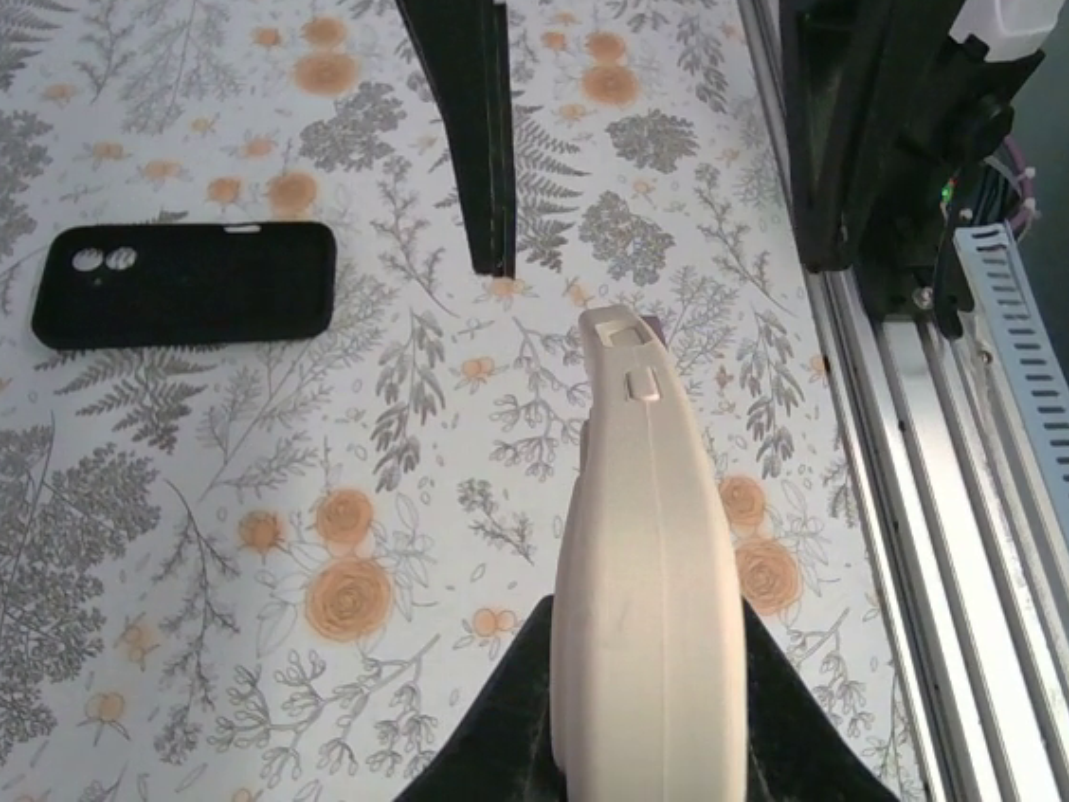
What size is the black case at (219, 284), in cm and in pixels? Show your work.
Actual size ≈ 15.5 cm
Endpoints: (41, 289), (333, 281)
Size in pixels = sqrt((333 - 41)^2 + (289 - 281)^2) = 292 px
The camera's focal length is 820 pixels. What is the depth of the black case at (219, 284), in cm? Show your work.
Distance from the camera = focal length * actual size / size in pixels = 820 * 15.5 / 292 = 43.5 cm
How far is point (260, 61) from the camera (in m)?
0.554
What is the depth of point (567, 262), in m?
0.504
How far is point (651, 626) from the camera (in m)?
0.062
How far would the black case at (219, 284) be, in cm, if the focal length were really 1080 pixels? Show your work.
Distance from the camera = focal length * actual size / size in pixels = 1080 * 15.5 / 292 = 57.3 cm
